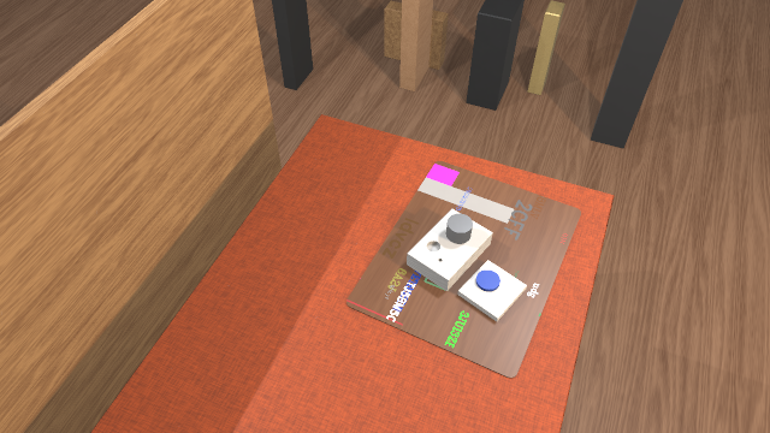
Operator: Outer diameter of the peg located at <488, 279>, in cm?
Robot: 4
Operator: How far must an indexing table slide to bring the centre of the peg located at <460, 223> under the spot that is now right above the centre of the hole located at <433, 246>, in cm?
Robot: 5
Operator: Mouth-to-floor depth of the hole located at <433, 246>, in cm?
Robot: 1
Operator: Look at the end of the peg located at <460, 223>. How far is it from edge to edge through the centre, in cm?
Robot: 4
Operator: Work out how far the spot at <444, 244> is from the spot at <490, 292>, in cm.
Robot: 11
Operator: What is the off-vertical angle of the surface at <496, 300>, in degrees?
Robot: 90
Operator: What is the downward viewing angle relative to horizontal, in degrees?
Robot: 50
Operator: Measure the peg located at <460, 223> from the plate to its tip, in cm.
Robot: 3
